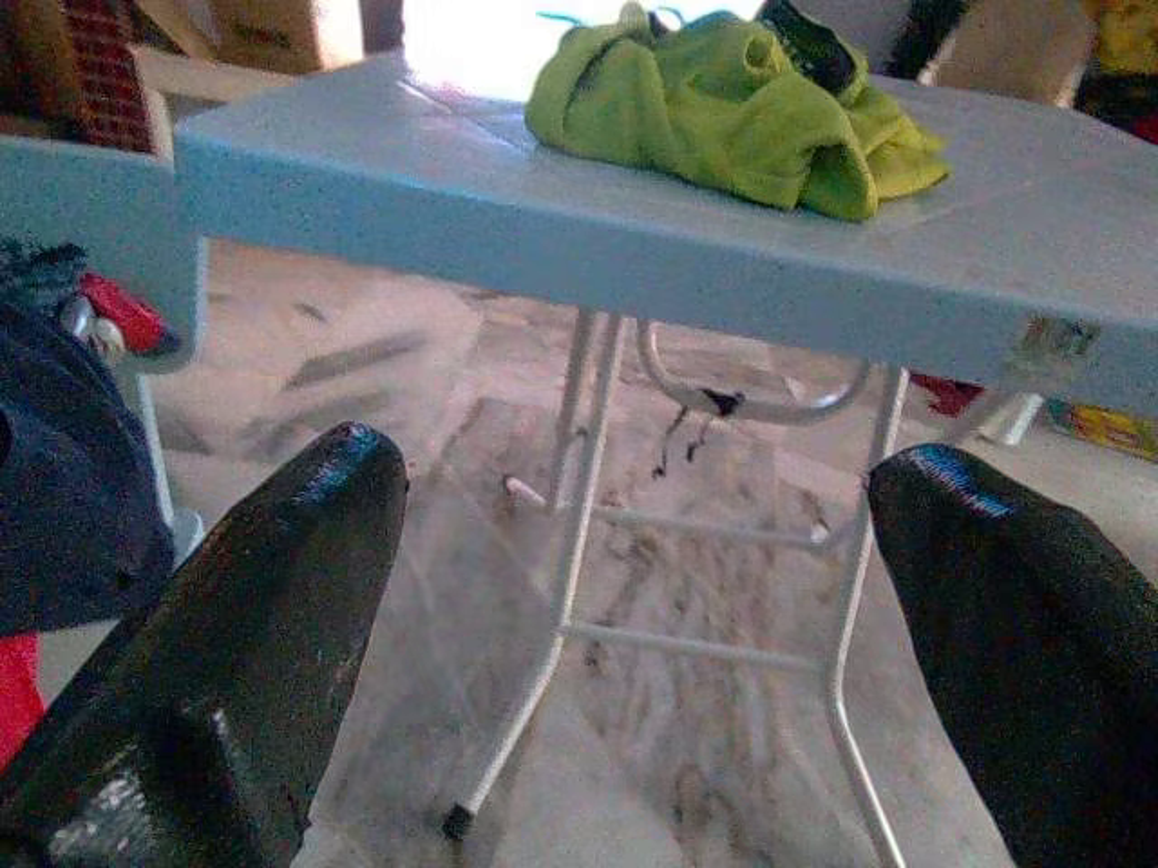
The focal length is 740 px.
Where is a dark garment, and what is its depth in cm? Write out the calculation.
Position in the image: (85, 543)
Opposite edges: (86, 351), (86, 621)
Size in pixels = 621 - 351 = 270 px
Actual size ≈ 15.7 cm
Distance from the camera = focal length · actual size / size in pixels = 740 · 15.7 / 270 = 43.0 cm
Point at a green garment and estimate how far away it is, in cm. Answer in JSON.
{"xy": [706, 103], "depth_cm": 32.8}
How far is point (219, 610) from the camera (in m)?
0.062
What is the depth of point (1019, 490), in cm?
8.1
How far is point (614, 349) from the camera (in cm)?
80.7
